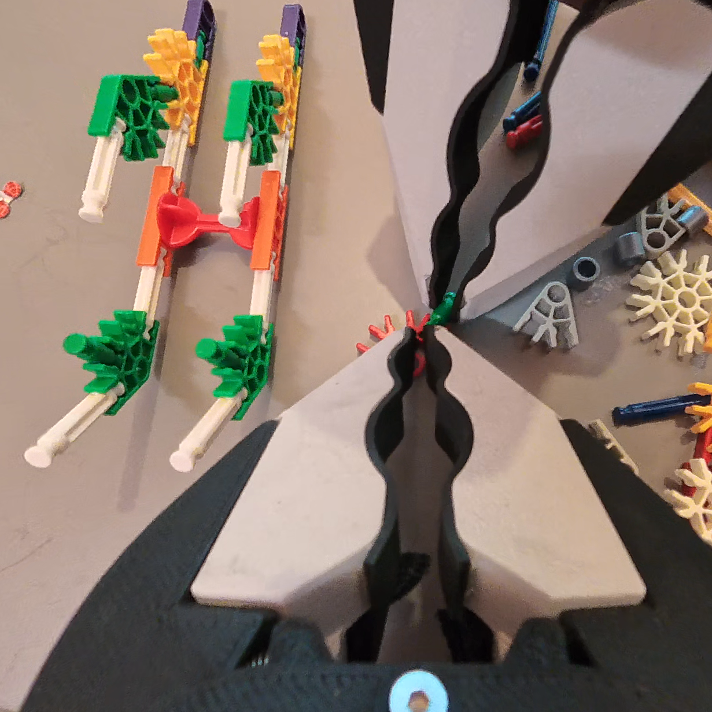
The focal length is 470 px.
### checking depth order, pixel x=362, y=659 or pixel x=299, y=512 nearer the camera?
pixel x=299, y=512

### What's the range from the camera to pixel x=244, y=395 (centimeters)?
14.7

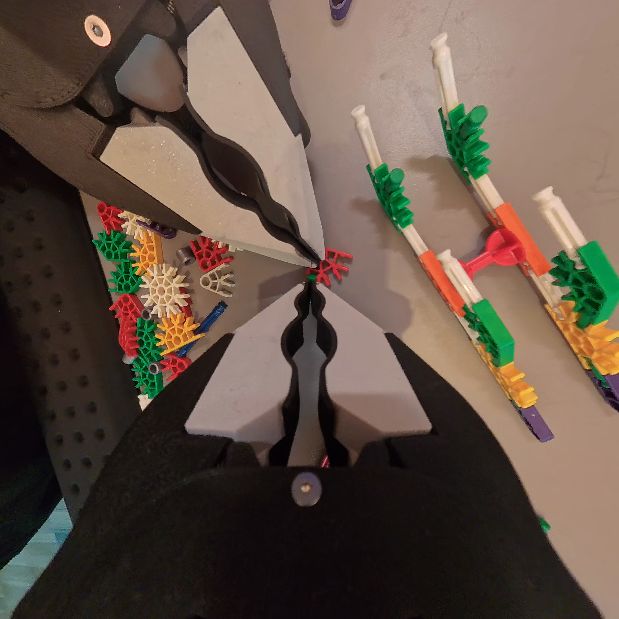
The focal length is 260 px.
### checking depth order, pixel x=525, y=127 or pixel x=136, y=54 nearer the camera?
pixel x=136, y=54

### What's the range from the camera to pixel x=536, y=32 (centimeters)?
12.1

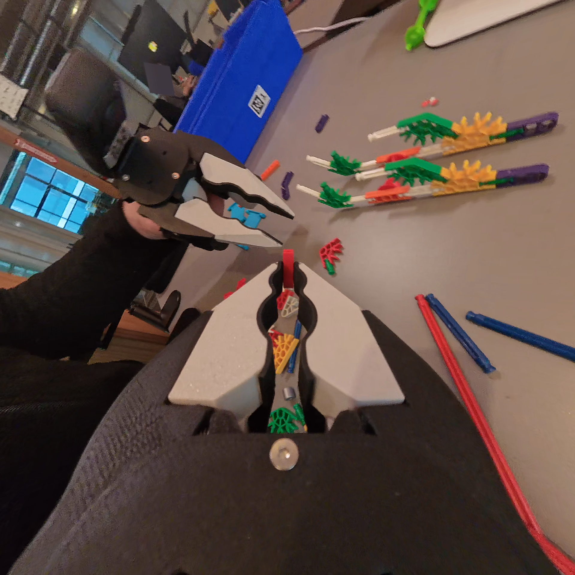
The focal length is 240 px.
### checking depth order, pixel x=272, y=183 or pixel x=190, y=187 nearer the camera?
pixel x=190, y=187

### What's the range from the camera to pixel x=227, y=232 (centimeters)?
22.8

